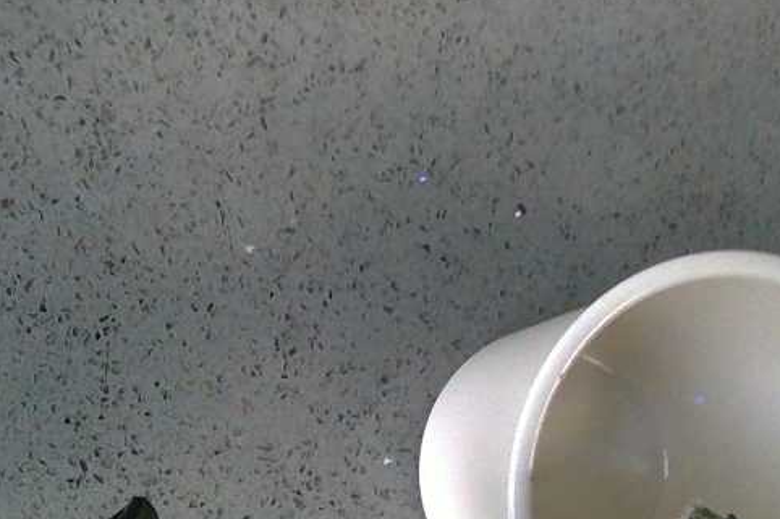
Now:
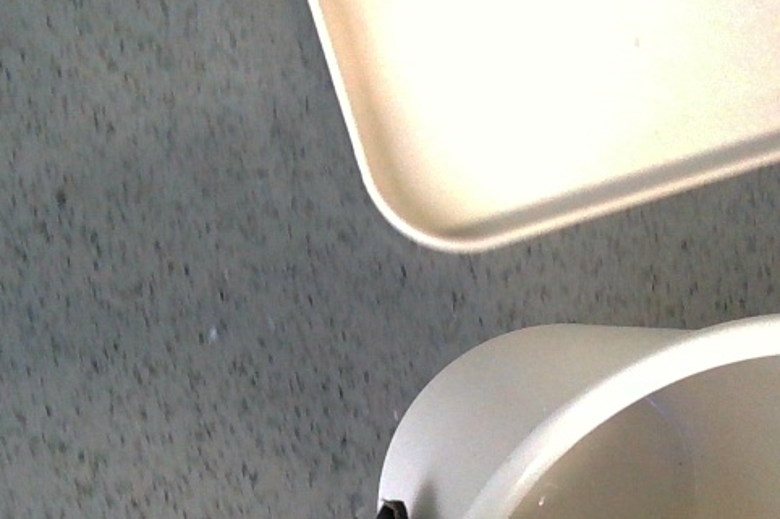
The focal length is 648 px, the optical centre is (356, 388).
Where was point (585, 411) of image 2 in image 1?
moved
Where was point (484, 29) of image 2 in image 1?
out of view
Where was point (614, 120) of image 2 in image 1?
out of view
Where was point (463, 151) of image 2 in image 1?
out of view
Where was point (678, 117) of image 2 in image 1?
out of view
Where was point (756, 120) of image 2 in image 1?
out of view
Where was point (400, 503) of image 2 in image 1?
on the gripper
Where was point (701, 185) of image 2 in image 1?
out of view
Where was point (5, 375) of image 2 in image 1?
out of view
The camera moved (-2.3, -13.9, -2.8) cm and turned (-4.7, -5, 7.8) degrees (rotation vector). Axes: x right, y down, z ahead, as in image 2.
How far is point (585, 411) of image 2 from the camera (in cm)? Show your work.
In image 1: it moved, so can't triangulate
Depth ≈ 7.0 cm
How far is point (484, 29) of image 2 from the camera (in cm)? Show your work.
In image 1: out of view, so can't triangulate
Depth ≈ 22.3 cm
